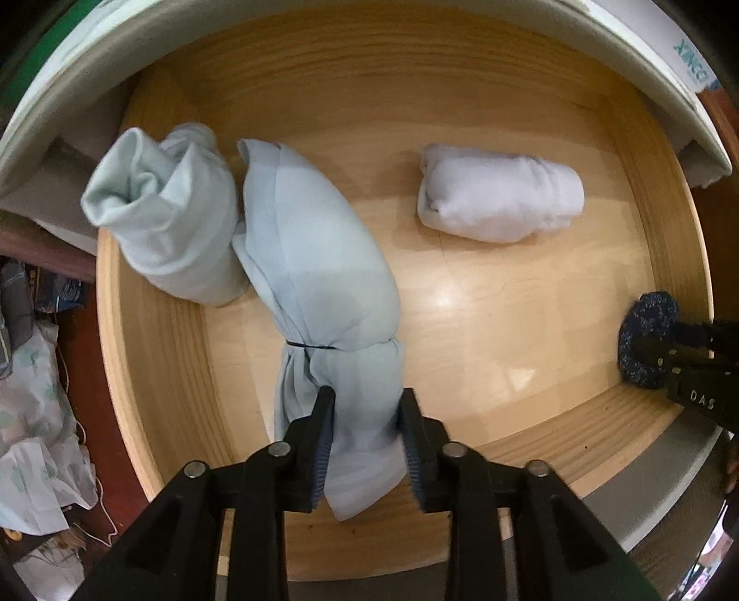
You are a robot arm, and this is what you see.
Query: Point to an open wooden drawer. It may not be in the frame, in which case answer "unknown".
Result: (462, 116)
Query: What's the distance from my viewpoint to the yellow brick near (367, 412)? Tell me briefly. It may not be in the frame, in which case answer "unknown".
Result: unknown
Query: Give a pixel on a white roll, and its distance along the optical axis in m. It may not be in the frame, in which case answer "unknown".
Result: (499, 199), 0.103 m
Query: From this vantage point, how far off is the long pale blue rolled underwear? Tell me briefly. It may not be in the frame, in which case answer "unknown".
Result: I'd say 0.109 m.
